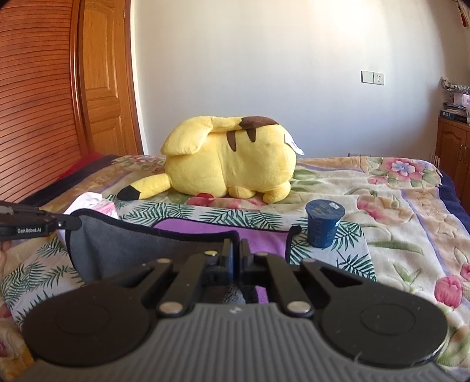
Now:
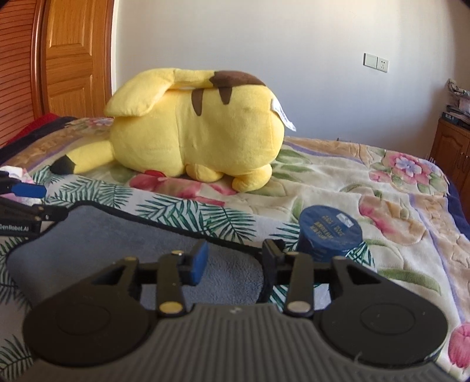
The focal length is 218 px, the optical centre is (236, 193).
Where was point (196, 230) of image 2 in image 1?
[244, 225]
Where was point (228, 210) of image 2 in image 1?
[263, 213]
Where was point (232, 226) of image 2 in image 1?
[267, 221]
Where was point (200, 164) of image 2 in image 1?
[239, 185]
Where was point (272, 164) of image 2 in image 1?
[290, 181]
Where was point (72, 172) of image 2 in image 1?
[137, 198]
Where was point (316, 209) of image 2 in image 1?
[316, 201]
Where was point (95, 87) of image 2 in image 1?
[124, 126]
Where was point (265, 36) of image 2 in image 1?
[272, 69]
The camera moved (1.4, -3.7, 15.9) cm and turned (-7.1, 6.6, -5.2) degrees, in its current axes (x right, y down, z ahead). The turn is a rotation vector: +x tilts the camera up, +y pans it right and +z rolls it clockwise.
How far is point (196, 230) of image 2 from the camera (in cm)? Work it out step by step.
In image 1: (244, 225)
Lens distortion: small
Without the rotation = (244, 225) rotated by (7.1, -6.6, 5.2) degrees = (217, 197)
Shift in y = 197 - 230 = -33 px
Pixels from centre = 197 - 193 = 4 px
Depth = (focal length * move down - pixels from centre * move ahead) / shift = (218 * (-3.7) - 4 * 15.9) / (-33) = (-806.6 - 63.6) / (-33) = -870.2 / (-33) = 26.4 cm
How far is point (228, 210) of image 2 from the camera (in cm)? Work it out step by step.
In image 1: (263, 213)
Lens distortion: small
Without the rotation = (263, 213) rotated by (7.1, -6.6, 5.2) degrees = (237, 187)
Shift in y = 187 - 210 = -23 px
Pixels from centre = 187 - 193 = -6 px
Depth = (focal length * move down - pixels from centre * move ahead) / shift = (218 * (-3.7) - (-6) * 15.9) / (-23) = (-806.6 - (-95.4)) / (-23) = -711.2 / (-23) = 30.9 cm
